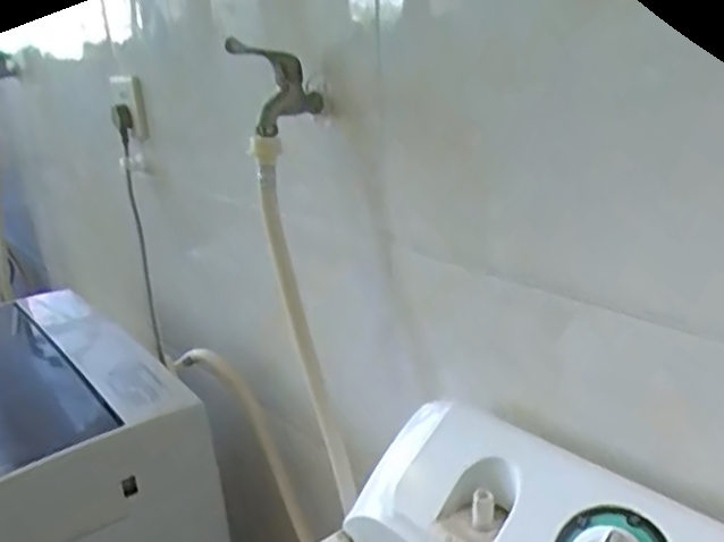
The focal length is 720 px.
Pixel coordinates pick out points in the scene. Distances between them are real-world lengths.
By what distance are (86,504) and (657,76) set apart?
0.69 m

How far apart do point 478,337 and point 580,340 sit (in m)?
0.09

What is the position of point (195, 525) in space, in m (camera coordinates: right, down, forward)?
(-0.201, 0.308, 0.874)

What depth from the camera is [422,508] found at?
56.9cm

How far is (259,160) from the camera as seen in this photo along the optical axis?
0.66 meters

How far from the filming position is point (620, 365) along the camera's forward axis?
20.14 inches

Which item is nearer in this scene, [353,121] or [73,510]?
[353,121]

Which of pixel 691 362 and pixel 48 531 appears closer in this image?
pixel 691 362

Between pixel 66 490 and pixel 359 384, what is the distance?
326 mm

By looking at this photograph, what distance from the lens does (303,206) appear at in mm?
720

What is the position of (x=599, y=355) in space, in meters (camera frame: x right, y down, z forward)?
(0.172, 0.061, 0.522)

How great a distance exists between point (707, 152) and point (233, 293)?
1.11 metres

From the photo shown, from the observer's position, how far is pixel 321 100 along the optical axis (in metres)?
0.70

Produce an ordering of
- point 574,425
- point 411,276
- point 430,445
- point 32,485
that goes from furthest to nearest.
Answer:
point 32,485, point 411,276, point 430,445, point 574,425

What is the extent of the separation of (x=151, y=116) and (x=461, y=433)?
0.62m

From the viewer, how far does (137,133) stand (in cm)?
98.8

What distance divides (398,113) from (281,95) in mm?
110

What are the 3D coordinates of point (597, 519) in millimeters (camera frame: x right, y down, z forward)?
(158, 167, 485)

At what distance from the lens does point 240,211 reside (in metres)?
1.34

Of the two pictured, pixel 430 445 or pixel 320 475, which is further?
pixel 320 475

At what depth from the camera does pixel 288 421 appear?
93.7cm

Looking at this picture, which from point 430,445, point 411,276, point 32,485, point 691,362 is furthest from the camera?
point 32,485

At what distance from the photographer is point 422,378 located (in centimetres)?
80.7
